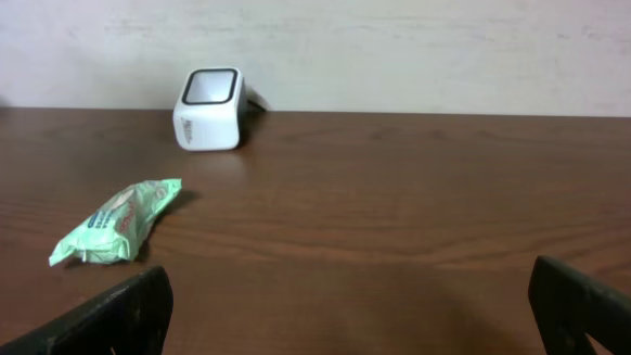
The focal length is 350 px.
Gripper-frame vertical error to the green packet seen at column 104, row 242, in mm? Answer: Down by 114 mm.
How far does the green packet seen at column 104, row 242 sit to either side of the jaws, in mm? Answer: Left by 209 mm.
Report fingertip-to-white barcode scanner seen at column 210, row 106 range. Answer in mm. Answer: 432 mm.
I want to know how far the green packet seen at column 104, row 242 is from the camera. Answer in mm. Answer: 303 mm.
